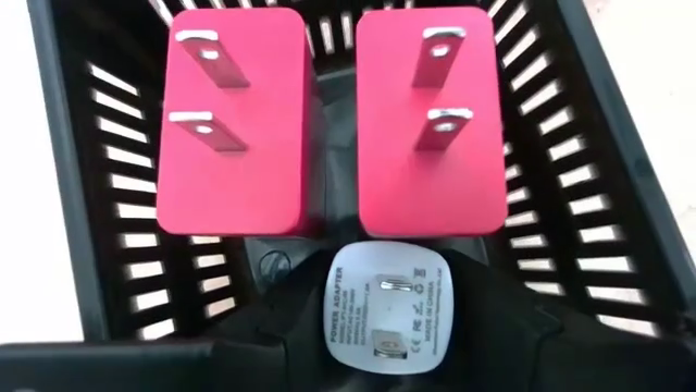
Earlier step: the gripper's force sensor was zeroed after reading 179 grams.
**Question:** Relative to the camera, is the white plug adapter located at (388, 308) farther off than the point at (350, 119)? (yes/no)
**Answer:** no

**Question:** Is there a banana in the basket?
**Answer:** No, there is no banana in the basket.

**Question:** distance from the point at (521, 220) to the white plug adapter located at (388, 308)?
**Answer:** I'd say 6 cm.

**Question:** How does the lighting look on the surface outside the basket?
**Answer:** Very bright and overexposed

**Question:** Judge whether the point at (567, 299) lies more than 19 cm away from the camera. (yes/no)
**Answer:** no

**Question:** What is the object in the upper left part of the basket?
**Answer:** A pink plug adapter

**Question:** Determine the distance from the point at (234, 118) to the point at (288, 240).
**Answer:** About 6 cm.

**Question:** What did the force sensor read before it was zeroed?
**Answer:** 179 grams

